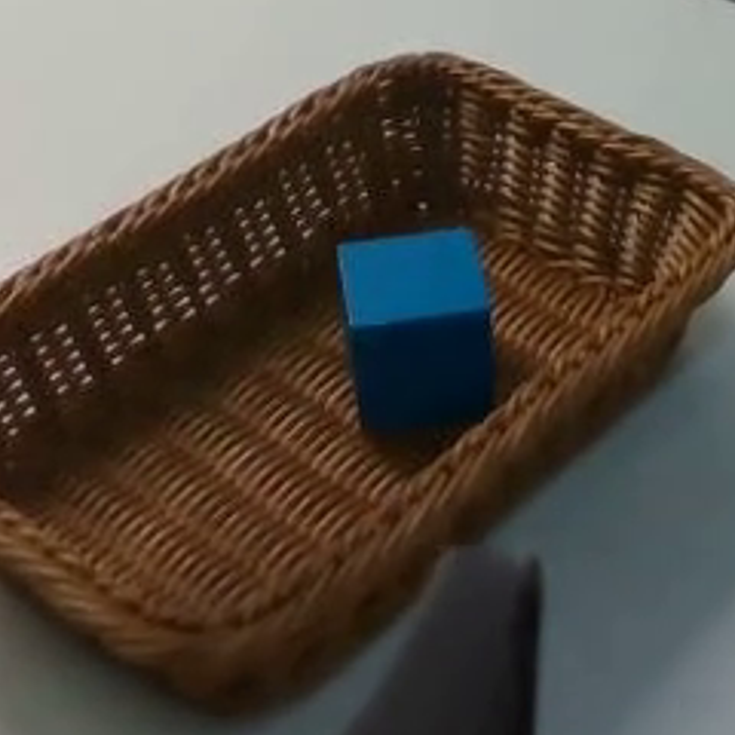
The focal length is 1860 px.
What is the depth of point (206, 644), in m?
0.529
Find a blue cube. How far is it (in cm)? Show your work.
Position in the image: (421, 326)
Edges: (408, 233), (433, 431)
Size in pixels = sqrt((433 - 408)^2 + (431 - 233)^2) = 200 px
True size ≈ 7.3 cm
Depth = focal length * true size / size in pixels = 1860 * 7.3 / 200 = 67.9 cm
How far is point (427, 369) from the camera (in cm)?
67.1
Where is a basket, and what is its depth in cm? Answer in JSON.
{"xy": [120, 586], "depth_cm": 54.6}
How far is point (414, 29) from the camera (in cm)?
93.9
